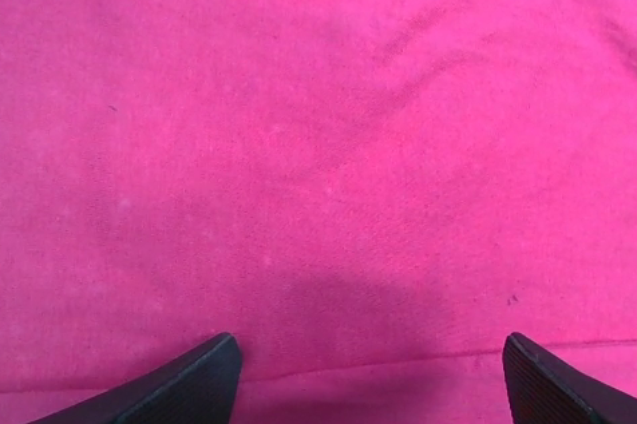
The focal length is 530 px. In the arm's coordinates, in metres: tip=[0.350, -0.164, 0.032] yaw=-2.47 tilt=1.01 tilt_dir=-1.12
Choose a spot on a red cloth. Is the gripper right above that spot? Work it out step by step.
Red cloth: pixel (367, 163)
Going straight down, the gripper lands at: (352, 345)
Offset right in the image ≈ 0.005 m
Offset up in the image ≈ 0.059 m
Image right, in the arm's axes = (cos(yaw), sin(yaw)) = (cos(-2.47), sin(-2.47)) = (-0.783, -0.622)
Image up, in the arm's axes = (-sin(yaw), cos(yaw)) = (0.622, -0.783)
Move = offset right × image right + offset up × image up = 0.005 × (-0.783, -0.622) + 0.059 × (0.622, -0.783) = (0.033, -0.049) m
Goal = tip + move = (0.350, -0.164) + (0.033, -0.049) = (0.383, -0.213) m
Distance to move = √(0.033² + (-0.049)²) = 0.059 m
Lined up (within 0.02 m)? 0.059 ≥ 0.02, so no
